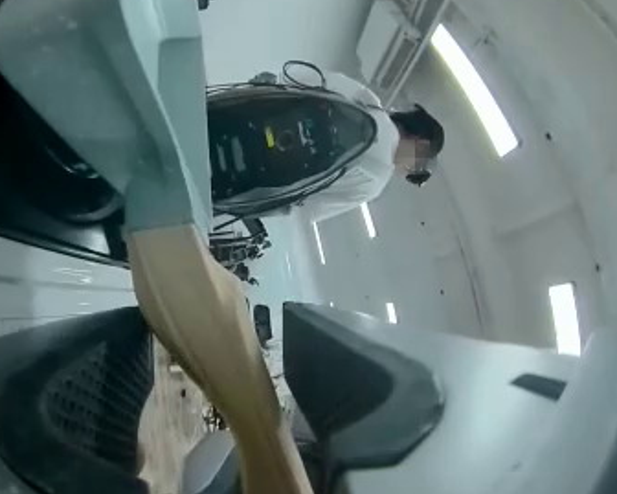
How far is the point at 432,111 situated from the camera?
3.102m

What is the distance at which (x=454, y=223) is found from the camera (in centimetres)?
335.3

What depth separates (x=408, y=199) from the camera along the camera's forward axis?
4.335 metres

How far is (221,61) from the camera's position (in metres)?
2.862

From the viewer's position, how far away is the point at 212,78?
3.071 metres

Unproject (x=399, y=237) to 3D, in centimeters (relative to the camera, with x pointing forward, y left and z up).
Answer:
(481.6, -149.8, 12.0)

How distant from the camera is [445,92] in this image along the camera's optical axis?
2806 mm

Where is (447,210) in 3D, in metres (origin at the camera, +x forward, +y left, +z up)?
(3.581, -1.759, 0.394)

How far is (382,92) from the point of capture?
3305mm

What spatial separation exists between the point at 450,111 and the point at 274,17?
7.318 ft

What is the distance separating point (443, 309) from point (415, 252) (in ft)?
3.019

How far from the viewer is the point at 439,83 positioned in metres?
2.822

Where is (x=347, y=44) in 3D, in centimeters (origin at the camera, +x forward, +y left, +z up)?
(318.8, -69.9, 259.4)

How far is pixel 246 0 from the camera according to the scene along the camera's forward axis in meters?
2.148
